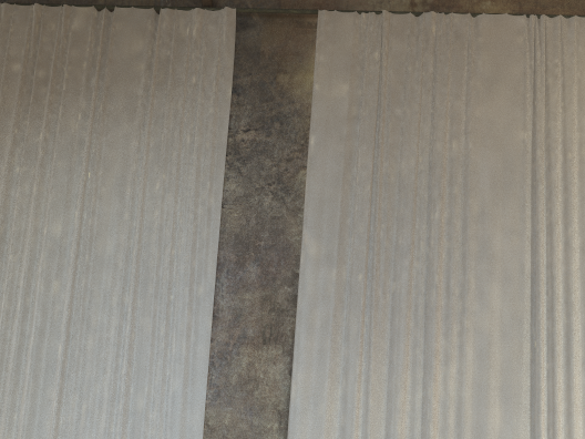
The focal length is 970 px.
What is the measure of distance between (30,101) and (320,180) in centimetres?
361

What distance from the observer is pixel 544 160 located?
37.3 ft

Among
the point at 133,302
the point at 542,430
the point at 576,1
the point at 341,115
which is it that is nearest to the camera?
the point at 542,430

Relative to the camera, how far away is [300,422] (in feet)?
33.1

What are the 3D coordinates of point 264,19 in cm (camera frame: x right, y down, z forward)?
(-35, -238, 1248)

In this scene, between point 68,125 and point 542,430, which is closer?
point 542,430

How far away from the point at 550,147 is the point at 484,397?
3051 mm

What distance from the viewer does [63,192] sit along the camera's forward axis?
1140cm

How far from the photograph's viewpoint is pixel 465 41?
1203 centimetres

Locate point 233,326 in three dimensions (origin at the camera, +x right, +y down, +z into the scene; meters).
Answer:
(-0.66, 1.18, 10.78)

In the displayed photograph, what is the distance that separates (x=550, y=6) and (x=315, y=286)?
15.1ft

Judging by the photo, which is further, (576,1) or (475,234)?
(576,1)

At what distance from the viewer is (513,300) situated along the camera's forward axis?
1060 cm

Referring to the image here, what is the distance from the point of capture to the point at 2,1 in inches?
502

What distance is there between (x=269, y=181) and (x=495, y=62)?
298cm

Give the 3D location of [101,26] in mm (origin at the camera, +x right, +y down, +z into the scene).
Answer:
(-2308, -2283, 12370)

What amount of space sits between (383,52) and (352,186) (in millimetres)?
1709

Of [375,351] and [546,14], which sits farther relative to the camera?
[546,14]

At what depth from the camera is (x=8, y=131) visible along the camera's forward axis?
11763mm

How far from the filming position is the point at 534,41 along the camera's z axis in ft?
39.4

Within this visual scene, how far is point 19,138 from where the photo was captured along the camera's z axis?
1176 centimetres

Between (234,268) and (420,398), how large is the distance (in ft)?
8.43

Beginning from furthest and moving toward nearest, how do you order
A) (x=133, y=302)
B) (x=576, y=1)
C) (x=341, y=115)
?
(x=576, y=1)
(x=341, y=115)
(x=133, y=302)
